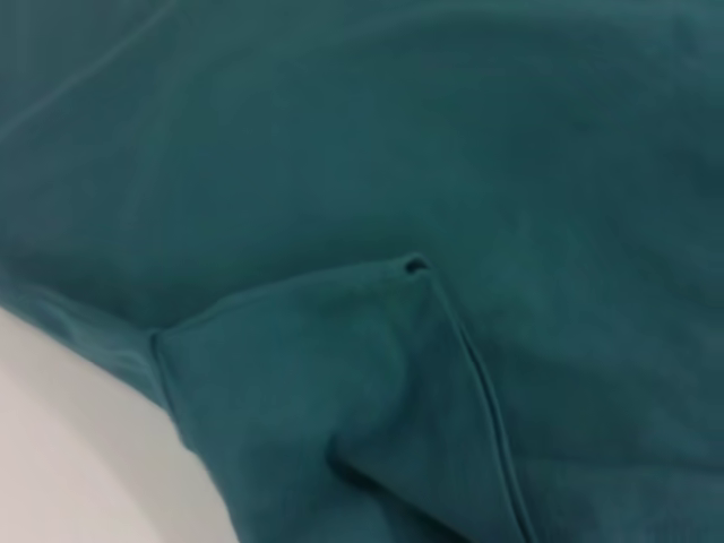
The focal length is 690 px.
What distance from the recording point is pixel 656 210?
0.833ft

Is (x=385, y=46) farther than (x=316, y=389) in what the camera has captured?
Yes

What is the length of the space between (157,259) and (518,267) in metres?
0.146

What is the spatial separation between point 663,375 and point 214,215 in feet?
0.597

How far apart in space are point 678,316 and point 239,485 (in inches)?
6.16

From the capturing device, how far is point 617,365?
0.761 feet

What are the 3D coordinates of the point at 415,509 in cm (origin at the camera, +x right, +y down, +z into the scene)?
(2.0, 7.6, 22.4)

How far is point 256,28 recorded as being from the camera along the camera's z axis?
33.7cm

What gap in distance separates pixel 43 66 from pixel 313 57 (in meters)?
0.142

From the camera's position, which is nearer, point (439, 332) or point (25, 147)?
point (439, 332)

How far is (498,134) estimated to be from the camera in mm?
282

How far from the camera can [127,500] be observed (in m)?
0.246

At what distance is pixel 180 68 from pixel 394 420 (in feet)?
0.673

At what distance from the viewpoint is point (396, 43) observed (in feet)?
1.033

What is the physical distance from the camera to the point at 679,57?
0.281 meters

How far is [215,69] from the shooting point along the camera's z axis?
330 mm

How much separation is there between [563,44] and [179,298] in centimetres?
19.3

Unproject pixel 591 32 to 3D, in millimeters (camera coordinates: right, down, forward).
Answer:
(100, -103, 295)

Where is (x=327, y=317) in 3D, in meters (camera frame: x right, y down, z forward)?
(-0.010, 0.015, 0.243)

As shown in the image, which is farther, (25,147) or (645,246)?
(25,147)

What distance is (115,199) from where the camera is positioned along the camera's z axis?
0.306 m
